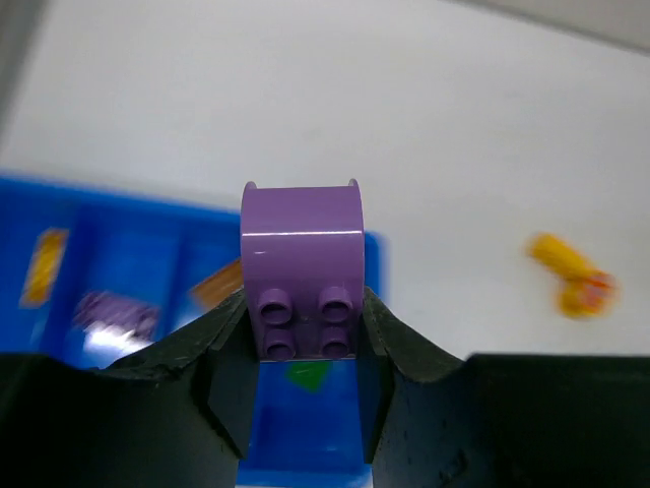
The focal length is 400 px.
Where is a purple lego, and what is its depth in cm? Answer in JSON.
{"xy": [301, 233], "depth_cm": 10.5}
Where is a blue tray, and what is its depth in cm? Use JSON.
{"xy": [140, 249], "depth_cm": 36.4}
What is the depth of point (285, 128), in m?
0.438
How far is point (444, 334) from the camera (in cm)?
41.3
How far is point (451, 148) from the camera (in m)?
0.479
